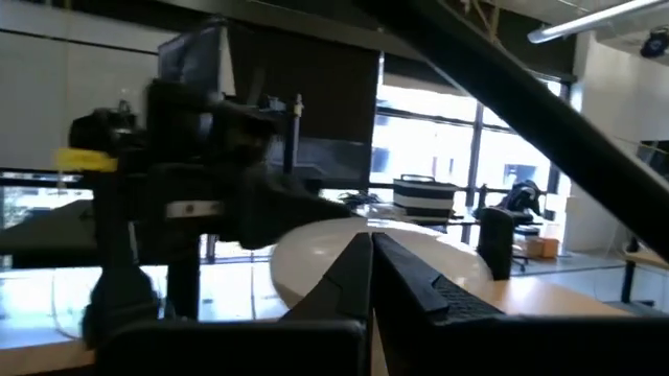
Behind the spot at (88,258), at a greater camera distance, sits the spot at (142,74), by 168 centimeters.
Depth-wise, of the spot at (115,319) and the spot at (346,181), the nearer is the spot at (115,319).
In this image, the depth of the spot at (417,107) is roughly 351 centimeters.
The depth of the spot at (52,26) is 227 centimeters.
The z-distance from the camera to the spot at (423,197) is 228 centimeters.
